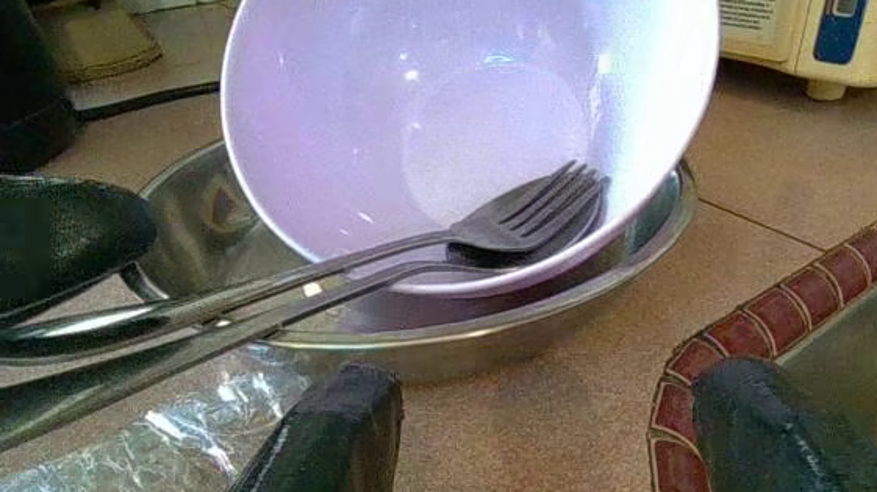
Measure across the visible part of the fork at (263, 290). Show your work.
Real size: about 16.3 cm
Endpoints: (17, 363), (599, 192)
Apparent size = sqrt((599 - 17)^2 + (363 - 192)^2) = 607 px
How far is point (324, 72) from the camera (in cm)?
21.1
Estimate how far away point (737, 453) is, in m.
0.084
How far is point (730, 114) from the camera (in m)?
0.315
